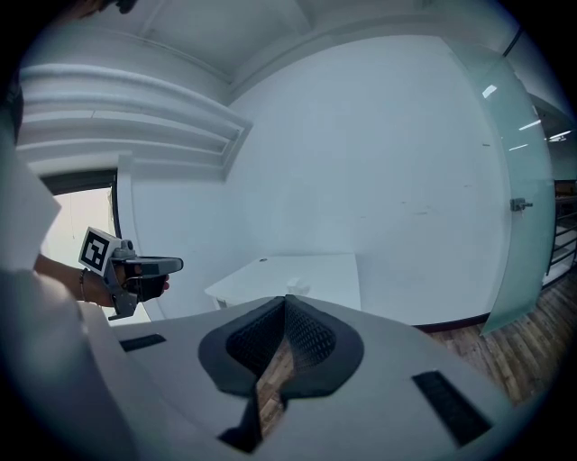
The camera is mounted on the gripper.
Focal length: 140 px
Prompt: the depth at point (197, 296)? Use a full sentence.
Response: The z-distance from the camera to point (197, 296) is 103.6 cm.

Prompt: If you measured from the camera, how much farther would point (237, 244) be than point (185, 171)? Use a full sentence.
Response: From the viewpoint, point (237, 244) is farther than point (185, 171) by approximately 44.7 cm.

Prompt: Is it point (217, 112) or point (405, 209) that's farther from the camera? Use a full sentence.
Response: Between point (217, 112) and point (405, 209), the object deeper in the scene is point (217, 112).

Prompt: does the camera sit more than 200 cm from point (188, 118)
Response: no

